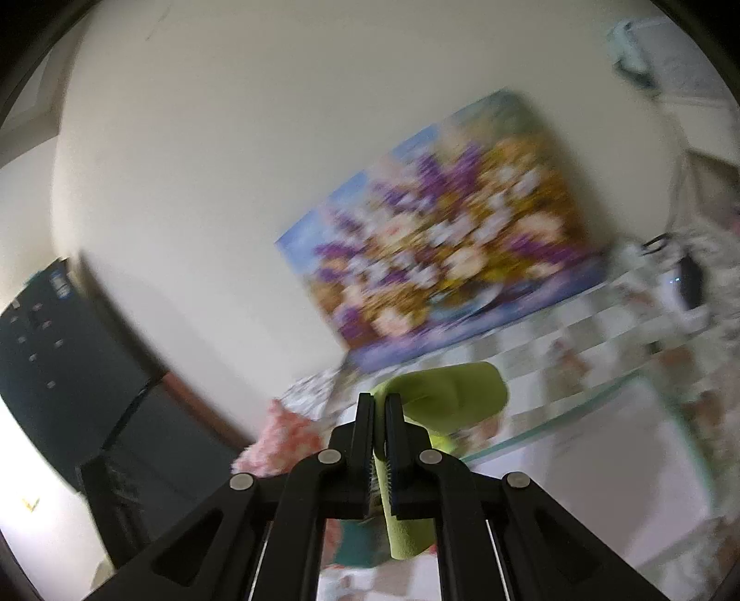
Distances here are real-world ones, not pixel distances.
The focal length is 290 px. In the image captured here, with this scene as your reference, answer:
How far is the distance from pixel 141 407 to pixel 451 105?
1.770 meters

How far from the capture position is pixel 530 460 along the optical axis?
297 mm

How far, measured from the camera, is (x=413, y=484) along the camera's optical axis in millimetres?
72

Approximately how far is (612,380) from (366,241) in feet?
1.632

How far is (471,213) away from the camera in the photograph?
0.454 metres

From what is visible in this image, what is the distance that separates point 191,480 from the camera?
3.724ft

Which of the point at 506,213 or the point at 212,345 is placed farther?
the point at 212,345

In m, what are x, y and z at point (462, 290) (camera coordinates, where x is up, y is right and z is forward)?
(0.068, 0.167, 0.524)

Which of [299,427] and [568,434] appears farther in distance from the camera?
[568,434]

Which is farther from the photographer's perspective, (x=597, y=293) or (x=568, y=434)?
(x=597, y=293)

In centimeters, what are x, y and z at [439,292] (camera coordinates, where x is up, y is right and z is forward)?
(6.4, 12.6, 54.4)

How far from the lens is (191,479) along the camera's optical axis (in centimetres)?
113.5

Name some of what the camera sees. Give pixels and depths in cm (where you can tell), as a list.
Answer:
- desk (528, 393): 37.9 cm
- flower painting (444, 259): 51.1 cm
- light green cloth (453, 389)

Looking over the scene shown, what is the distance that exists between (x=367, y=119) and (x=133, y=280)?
124.1 centimetres

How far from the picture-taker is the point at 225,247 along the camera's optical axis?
0.718m

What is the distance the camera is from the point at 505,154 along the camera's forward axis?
0.383 meters

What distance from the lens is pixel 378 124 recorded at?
44.2 centimetres

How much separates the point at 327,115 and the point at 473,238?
1.252 feet
